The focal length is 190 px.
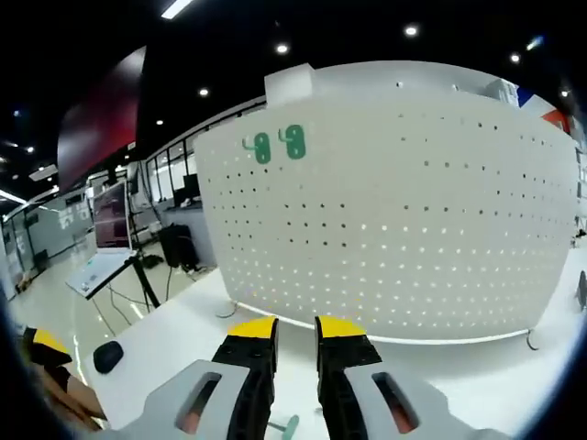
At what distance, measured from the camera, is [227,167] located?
0.951 feet

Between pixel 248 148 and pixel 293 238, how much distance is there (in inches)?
5.82

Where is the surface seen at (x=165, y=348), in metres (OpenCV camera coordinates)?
(-0.262, 0.244, 0.262)

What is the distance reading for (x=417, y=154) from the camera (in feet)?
0.56

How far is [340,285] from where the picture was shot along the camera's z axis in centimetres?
26.9

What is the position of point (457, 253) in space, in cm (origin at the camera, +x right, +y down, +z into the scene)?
(19.8, 3.3, 17.8)

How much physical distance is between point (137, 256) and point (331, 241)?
0.62 metres

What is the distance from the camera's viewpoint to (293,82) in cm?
211.9

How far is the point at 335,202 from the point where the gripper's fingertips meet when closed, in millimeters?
139

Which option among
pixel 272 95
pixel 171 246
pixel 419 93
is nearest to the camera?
pixel 419 93

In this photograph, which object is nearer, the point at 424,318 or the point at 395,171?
the point at 395,171

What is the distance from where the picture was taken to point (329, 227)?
9.72 inches

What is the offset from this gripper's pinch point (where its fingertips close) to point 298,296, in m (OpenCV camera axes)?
(-0.008, 0.063, 0.185)

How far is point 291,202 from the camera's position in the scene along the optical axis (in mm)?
260

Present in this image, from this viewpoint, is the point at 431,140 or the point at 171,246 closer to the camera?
the point at 431,140

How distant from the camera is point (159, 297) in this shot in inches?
63.70

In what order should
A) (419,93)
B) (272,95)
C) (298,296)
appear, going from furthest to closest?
(272,95), (298,296), (419,93)

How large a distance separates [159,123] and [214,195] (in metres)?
4.86

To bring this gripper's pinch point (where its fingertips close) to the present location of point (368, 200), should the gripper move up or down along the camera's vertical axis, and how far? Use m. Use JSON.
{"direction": "up", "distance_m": 0.086}

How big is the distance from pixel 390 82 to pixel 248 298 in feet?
9.42

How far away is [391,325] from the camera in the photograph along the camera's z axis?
0.822 ft

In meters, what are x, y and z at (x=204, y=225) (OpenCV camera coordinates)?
(-1.090, -0.018, 2.099)

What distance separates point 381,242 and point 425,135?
0.14m

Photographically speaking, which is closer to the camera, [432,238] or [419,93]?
[419,93]

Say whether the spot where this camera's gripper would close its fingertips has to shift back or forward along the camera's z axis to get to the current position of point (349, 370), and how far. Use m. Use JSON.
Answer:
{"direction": "back", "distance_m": 0.075}

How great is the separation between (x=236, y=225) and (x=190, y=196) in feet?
8.51

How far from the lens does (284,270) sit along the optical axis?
30.6 centimetres
